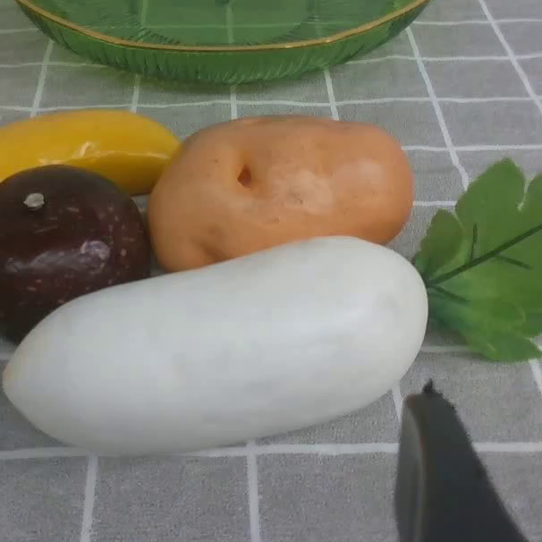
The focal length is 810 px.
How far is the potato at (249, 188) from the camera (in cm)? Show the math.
True span ≈ 9.1 cm
Opposite edges: (148, 202), (410, 168)
Apparent span = √((410 − 148)² + (202 − 168)²) = 264 px
Distance from the camera = focal length × true span ÷ apparent span = 810 × 9.1 ÷ 264 = 27.9 cm
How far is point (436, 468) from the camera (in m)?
0.09
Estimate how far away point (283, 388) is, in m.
0.22
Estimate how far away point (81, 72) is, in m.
0.42
